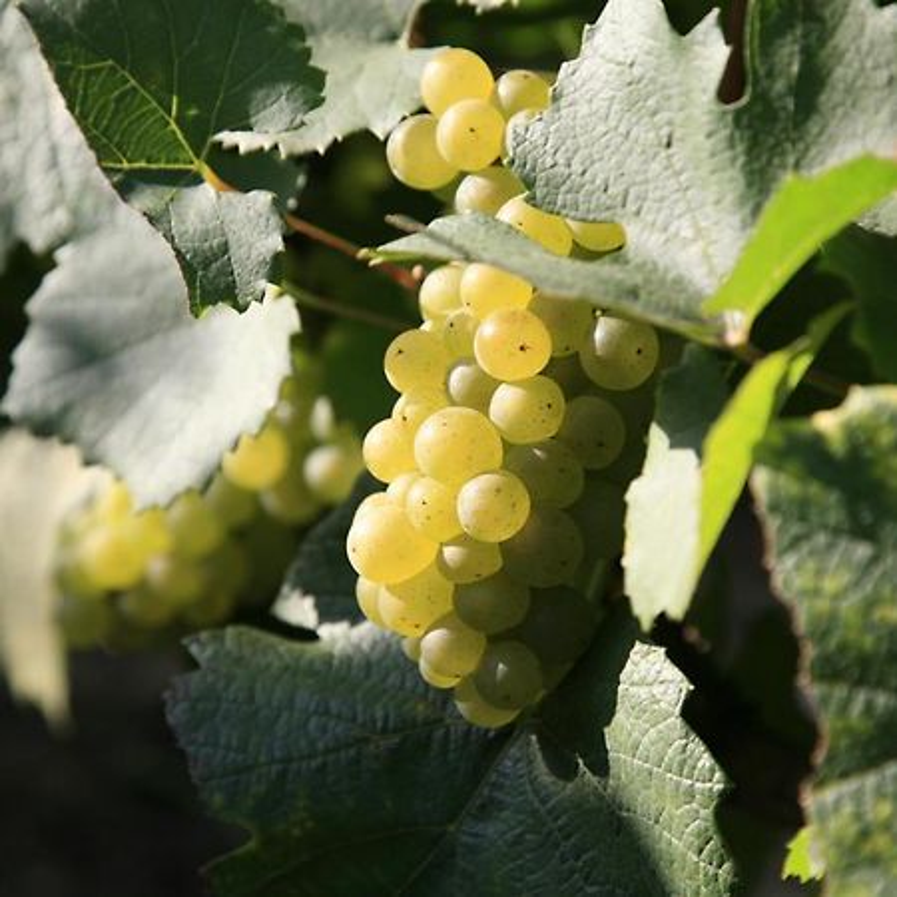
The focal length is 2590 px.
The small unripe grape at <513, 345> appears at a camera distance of 42.2 cm.
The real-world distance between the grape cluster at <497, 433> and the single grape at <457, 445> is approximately 1.1 cm.
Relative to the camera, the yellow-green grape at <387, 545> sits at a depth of 42.9 cm.
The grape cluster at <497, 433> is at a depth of 43.1 cm.
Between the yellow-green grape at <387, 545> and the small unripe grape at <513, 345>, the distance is 3.9 cm.
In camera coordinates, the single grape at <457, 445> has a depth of 42.3 cm.
